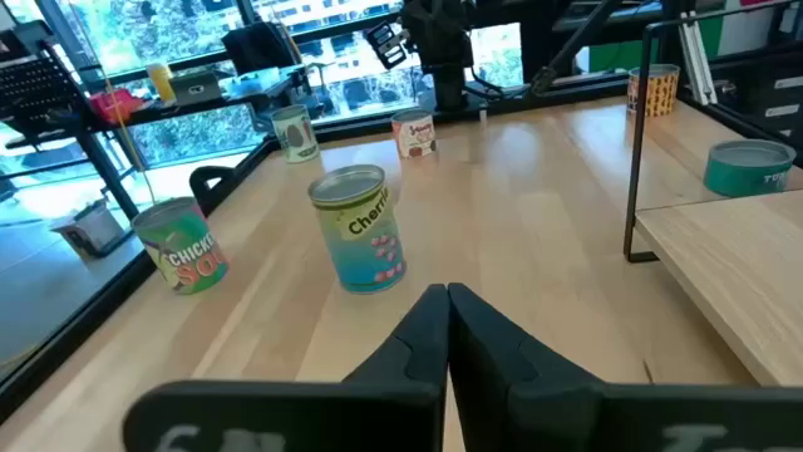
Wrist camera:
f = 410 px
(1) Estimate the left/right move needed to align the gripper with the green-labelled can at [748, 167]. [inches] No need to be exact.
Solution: 12 inches to the right
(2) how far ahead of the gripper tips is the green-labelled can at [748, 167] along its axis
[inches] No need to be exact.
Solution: 11 inches
